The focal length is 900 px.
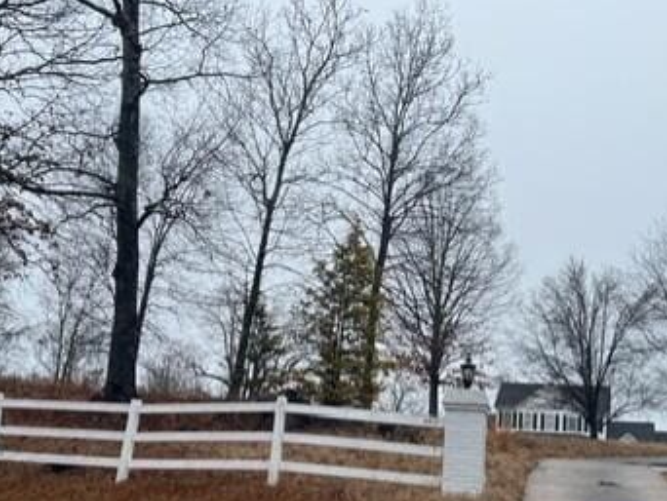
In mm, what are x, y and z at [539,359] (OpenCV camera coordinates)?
(10217, 5415, 43798)

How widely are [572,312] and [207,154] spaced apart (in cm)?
2661

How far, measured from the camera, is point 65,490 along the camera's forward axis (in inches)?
425

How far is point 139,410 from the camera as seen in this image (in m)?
11.3

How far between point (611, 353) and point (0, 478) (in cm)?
3577

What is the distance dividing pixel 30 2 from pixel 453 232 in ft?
49.7

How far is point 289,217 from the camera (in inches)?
1036

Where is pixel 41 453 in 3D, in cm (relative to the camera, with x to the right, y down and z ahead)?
(-422, 295, 1293)

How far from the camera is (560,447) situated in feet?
75.4

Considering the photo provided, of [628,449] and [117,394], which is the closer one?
[117,394]

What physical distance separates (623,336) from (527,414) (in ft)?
61.3

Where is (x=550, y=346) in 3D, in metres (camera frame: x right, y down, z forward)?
(10.78, 4.73, 43.75)

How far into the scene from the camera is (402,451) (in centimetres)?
995

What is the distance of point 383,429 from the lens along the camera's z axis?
1957 centimetres

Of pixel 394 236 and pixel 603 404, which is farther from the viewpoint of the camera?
pixel 603 404

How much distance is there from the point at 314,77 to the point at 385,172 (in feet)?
11.2

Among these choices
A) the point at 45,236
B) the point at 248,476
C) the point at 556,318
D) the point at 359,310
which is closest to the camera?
the point at 248,476

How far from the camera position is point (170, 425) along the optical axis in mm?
14406

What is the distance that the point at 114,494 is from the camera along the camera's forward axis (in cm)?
1039

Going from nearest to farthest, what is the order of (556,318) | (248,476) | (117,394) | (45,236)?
(248,476) → (117,394) → (45,236) → (556,318)

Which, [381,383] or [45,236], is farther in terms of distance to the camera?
[381,383]

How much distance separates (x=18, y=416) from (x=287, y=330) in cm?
1285

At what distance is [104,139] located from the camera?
1608 centimetres
